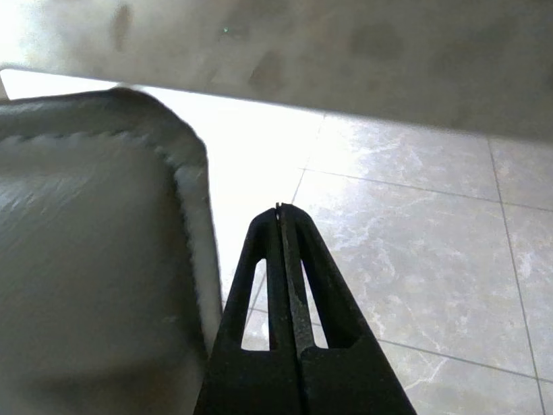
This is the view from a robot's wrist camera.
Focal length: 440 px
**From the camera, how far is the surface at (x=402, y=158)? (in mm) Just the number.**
1260

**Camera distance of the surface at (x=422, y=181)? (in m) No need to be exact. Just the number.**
1.19

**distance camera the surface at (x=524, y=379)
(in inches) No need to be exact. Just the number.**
32

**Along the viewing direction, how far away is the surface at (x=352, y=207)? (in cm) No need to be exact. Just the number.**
112

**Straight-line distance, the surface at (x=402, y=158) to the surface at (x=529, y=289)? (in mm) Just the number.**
469

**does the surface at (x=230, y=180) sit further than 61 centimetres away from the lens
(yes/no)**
Yes.

